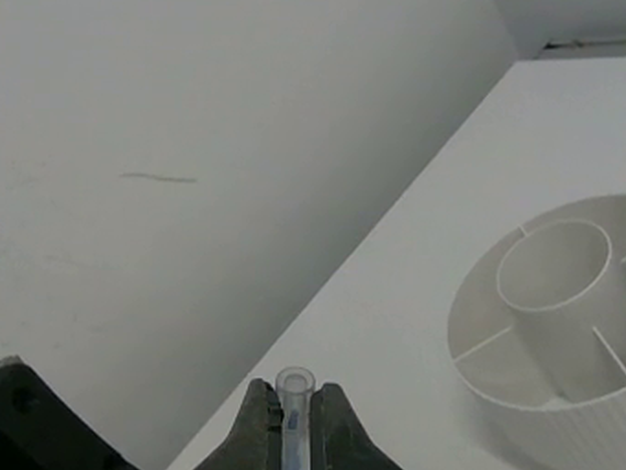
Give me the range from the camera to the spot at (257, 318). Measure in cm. 76.9
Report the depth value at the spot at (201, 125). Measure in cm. 70.4
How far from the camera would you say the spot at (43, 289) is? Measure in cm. 64.9
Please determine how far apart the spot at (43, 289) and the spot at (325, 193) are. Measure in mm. 308
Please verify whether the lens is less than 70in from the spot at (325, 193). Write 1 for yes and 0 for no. 1
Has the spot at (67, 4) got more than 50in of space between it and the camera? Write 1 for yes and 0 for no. 0
